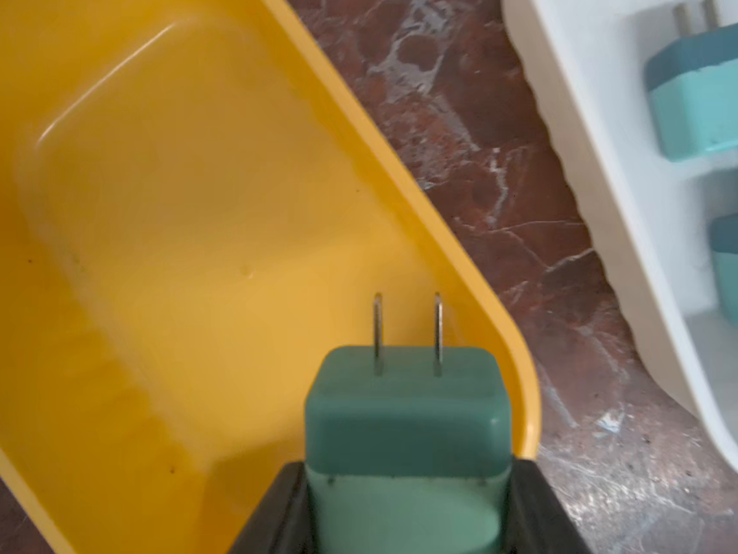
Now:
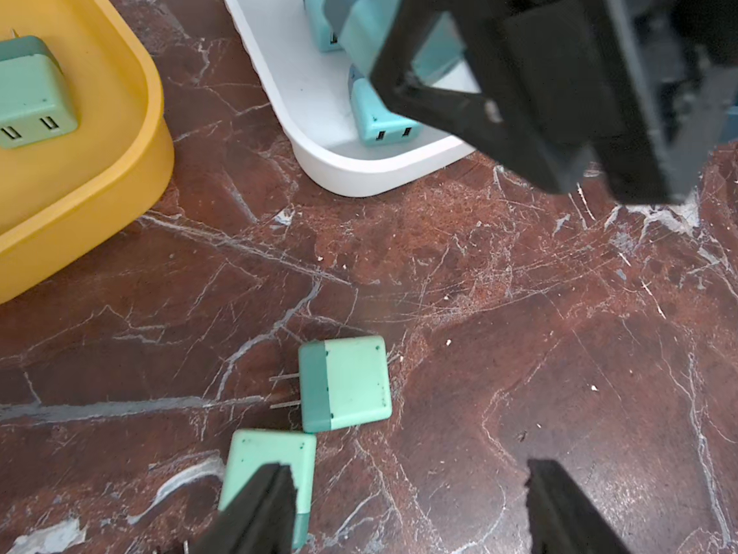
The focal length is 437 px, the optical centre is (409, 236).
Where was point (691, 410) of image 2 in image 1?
out of view
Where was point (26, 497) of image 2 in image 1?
out of view
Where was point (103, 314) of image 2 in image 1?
hidden
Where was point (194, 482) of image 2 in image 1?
out of view
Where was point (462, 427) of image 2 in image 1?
out of view
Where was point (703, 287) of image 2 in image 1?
out of view
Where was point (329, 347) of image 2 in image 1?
out of view
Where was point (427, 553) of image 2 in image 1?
out of view
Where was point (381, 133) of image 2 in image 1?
out of view
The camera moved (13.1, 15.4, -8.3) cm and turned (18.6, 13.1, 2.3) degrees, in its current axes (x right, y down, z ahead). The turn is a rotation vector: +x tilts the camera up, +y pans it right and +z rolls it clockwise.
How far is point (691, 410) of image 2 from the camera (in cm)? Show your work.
Same point in image 1: out of view, so can't triangulate
Estimated depth ≈ 28.6 cm
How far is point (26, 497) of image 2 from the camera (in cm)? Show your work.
Same point in image 1: out of view, so can't triangulate
Estimated depth ≈ 20.5 cm
